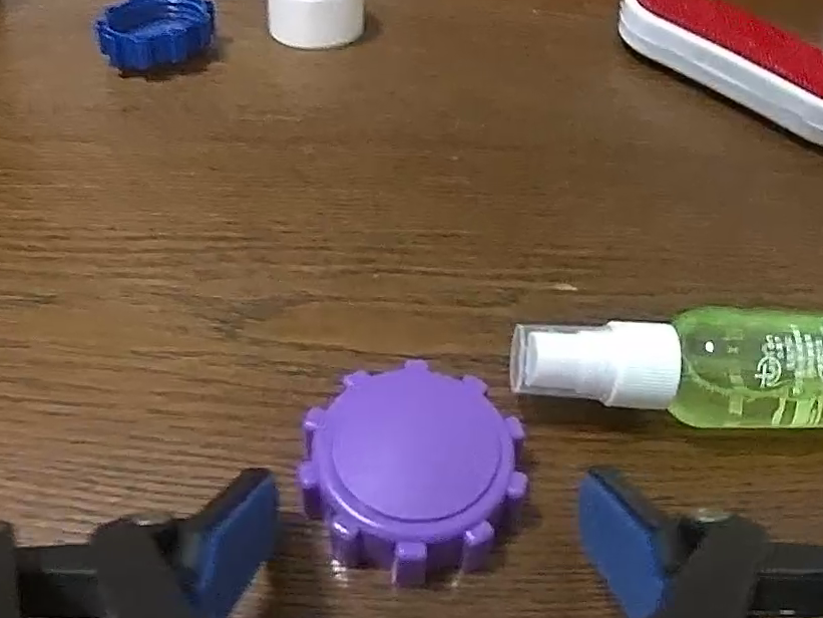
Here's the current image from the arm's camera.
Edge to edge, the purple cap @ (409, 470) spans 4.7 centimeters.
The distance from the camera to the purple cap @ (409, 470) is 15.5 centimeters.
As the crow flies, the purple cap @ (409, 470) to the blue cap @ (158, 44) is 22.6 centimeters.
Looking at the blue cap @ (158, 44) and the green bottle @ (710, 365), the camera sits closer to the green bottle.
